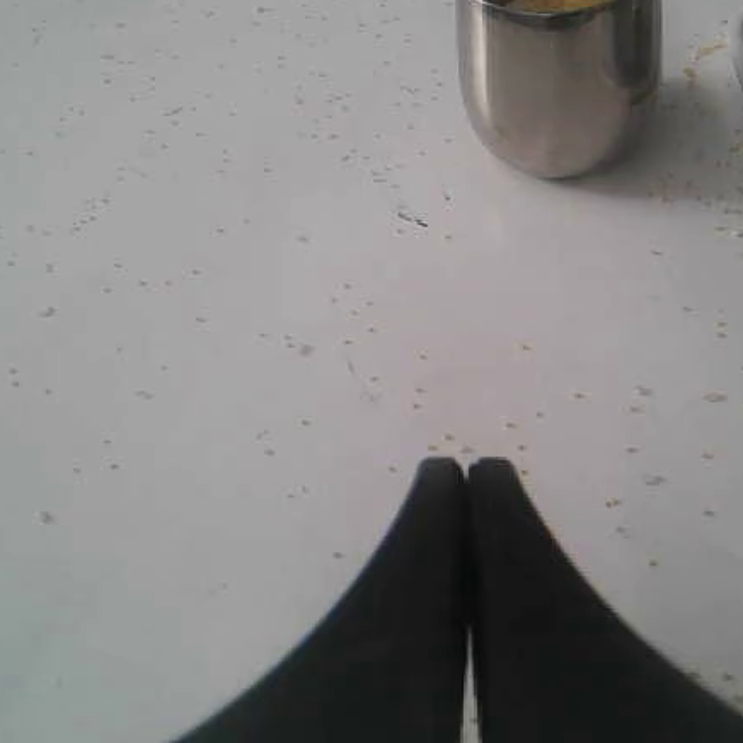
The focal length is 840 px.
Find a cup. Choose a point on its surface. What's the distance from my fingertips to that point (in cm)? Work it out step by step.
Where the fingertips would meet: pixel (464, 519), depth ≈ 12.0 cm
Cup: pixel (559, 86), depth ≈ 27.4 cm
Ahead = object depth - fingertip depth = 27.4 - 12.0 = 15.4 cm
Right of the fingertips ≈ 3.3 cm
Down from the fingertips ≈ -10.0 cm
Straight-line distance = √(ahead² + right² + down²) = √(15.4² + 3.3² + (-10.0)²) = 18.7 cm
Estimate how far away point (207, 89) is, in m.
0.39
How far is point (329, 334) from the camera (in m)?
0.28
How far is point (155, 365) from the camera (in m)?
0.28
